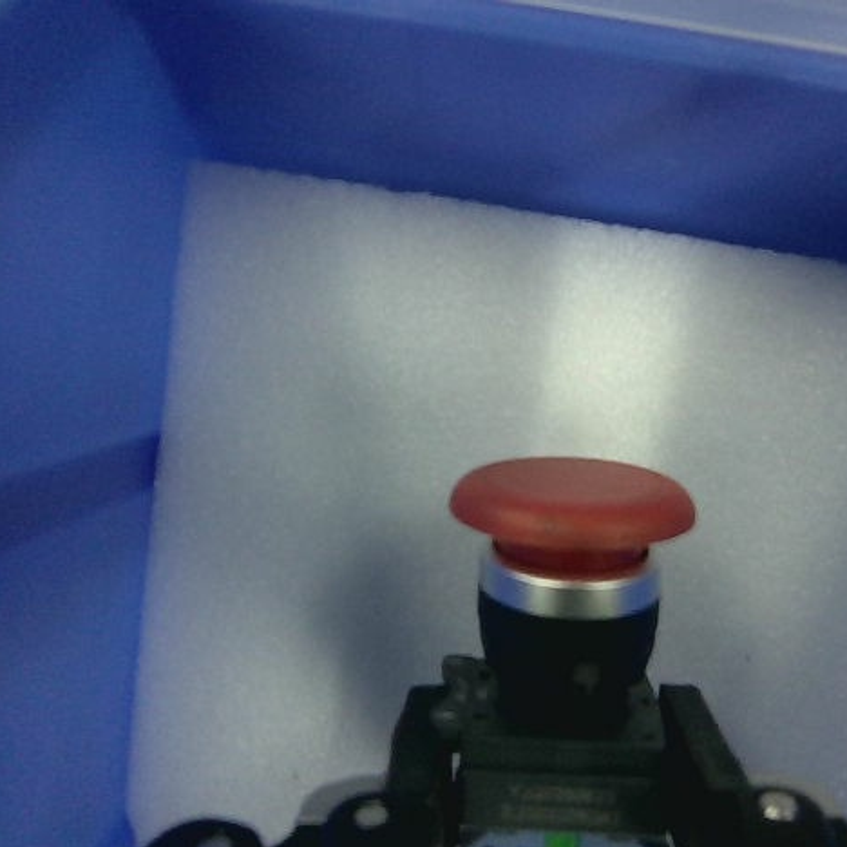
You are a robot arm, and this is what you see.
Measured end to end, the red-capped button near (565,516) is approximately 4 cm.
